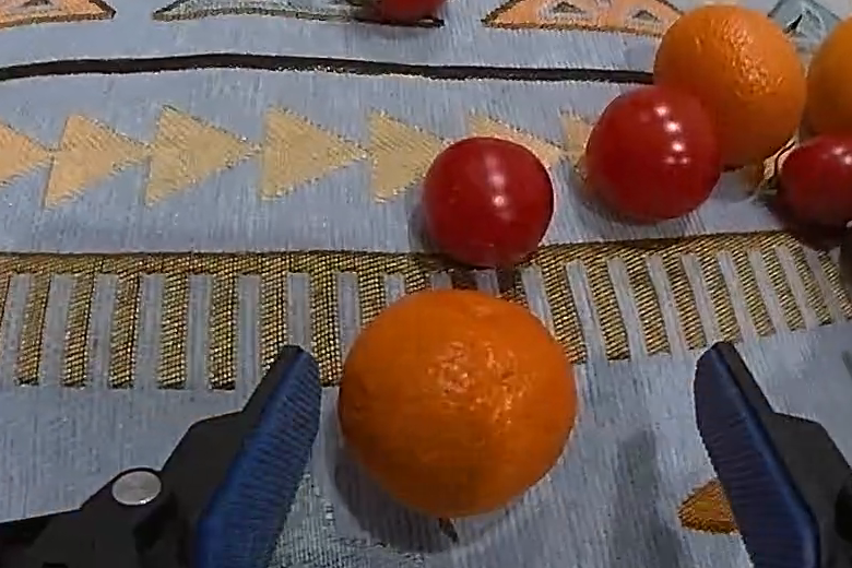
To grasp the small red fruit @ 487,189, what opening width is needed in centimetres? Just the number.
2.8
From this vantage point, how far off is the orange @ 457,391 in centimetres? Just the number.
9.7
